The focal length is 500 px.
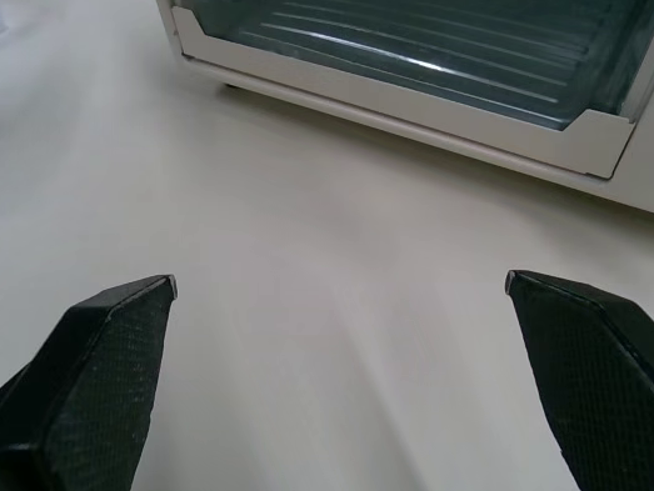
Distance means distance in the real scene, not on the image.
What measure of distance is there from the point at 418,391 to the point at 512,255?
0.084m

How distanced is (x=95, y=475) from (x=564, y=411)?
0.072 metres

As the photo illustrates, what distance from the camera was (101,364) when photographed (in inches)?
2.67

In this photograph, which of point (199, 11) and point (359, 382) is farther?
point (199, 11)

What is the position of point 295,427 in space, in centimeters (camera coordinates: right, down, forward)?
(-1.2, 6.7, 17.8)

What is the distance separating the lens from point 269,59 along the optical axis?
282 mm

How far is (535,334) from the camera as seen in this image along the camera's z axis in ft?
0.300

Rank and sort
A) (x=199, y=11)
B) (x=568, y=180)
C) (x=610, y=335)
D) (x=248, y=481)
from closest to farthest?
(x=610, y=335) → (x=248, y=481) → (x=568, y=180) → (x=199, y=11)

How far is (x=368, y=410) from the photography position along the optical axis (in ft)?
0.596

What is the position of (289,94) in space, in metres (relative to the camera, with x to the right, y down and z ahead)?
(-0.022, -0.086, 0.285)

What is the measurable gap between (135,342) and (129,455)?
18 millimetres

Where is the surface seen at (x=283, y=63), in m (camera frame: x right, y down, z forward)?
(-0.024, -0.101, 0.276)

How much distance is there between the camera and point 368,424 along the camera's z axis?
0.178 meters

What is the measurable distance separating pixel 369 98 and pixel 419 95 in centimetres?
2.8

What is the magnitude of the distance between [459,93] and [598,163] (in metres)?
0.069

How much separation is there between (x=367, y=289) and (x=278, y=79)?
13.9 centimetres

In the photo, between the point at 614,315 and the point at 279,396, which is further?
the point at 279,396

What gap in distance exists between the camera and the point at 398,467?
6.55 inches

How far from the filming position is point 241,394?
18.8 cm

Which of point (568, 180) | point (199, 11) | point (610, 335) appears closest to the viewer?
point (610, 335)

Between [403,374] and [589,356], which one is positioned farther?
[403,374]

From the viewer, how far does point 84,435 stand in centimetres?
6.2

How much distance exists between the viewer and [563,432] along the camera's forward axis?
8.1cm
